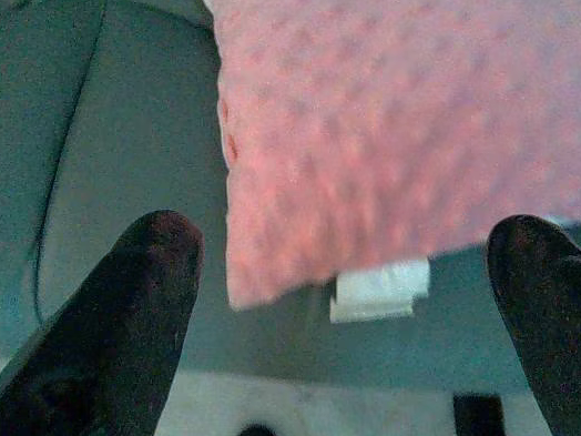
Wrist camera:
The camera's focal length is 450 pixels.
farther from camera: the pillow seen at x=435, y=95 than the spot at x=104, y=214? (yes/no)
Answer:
no
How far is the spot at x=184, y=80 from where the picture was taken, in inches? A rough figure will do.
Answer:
Approximately 11 inches.
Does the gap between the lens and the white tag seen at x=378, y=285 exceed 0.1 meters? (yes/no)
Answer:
yes
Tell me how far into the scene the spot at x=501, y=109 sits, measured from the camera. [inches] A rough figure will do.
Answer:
It's about 8 inches away.
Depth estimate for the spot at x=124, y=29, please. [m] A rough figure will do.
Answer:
Depth: 0.29 meters.
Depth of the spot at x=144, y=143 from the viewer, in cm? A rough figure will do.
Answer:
26 centimeters, roughly.
